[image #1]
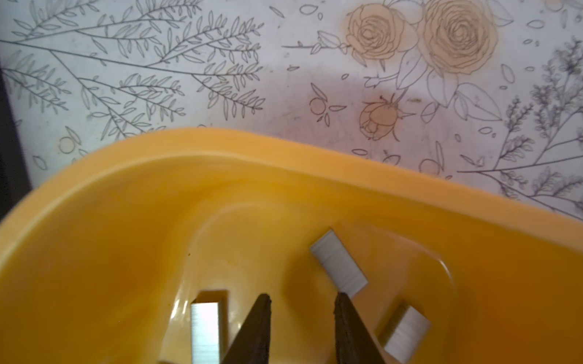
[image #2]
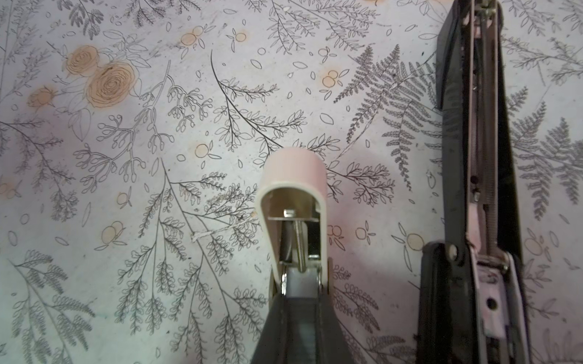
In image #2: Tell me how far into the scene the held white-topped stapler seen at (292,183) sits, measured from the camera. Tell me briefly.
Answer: Close to 6.9 centimetres.
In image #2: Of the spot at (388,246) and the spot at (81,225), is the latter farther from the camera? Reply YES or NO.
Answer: YES
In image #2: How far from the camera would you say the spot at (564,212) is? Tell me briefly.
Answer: The camera is 11.9 centimetres from the spot at (564,212).
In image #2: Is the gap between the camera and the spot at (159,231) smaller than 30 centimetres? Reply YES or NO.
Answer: YES
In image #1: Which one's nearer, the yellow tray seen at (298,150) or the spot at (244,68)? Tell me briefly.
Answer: The closer one is the yellow tray seen at (298,150).
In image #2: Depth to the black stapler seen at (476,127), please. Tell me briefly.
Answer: About 11.1 centimetres from the camera.
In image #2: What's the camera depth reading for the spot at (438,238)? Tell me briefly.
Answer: 12.5 centimetres.
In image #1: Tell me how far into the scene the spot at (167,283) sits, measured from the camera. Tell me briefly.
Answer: It's roughly 11.0 centimetres from the lens.
